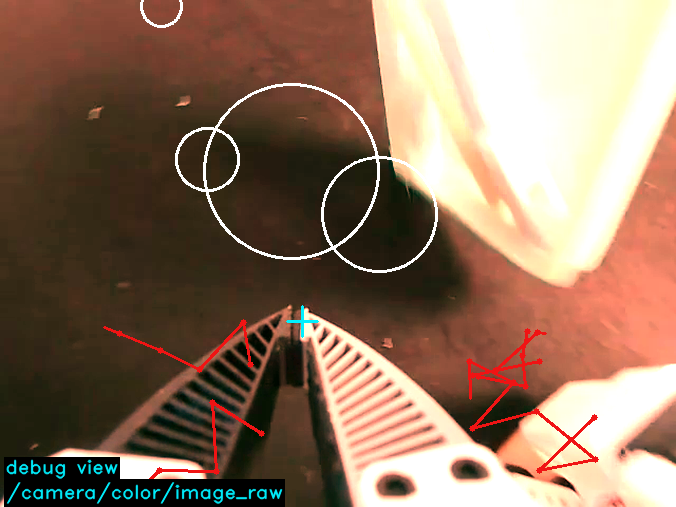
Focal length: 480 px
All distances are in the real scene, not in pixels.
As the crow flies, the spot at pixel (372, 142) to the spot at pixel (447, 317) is 5 inches.
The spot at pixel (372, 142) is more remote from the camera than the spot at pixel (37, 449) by 2 inches.
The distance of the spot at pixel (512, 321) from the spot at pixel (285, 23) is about 10 inches.
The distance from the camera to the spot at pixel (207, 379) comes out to 4 inches.
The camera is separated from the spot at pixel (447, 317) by 11 inches.
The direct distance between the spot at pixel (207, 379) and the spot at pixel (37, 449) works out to 8 inches.
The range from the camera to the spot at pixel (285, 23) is 13 inches.
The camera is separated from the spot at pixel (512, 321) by 11 inches.
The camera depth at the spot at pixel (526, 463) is 10 inches.
